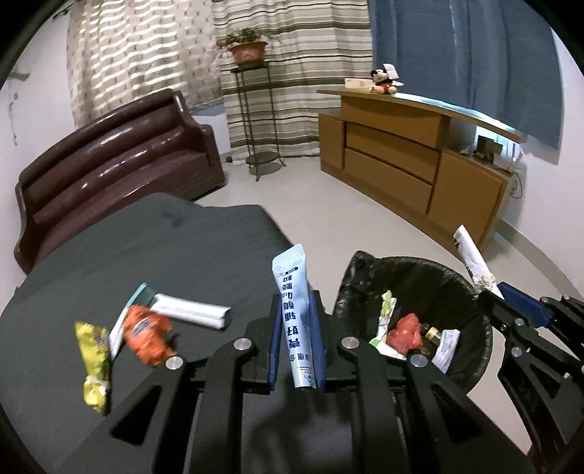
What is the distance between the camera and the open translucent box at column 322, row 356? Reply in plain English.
I can't see the open translucent box here.
is there a plant stand here
True or false?
True.
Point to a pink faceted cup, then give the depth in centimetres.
There isn't a pink faceted cup in this view.
Depth to the dark table at column 164, row 248, please. Reply in plain English.
Depth: 25.4 cm.
Locate an orange wrapper with one point.
column 148, row 334
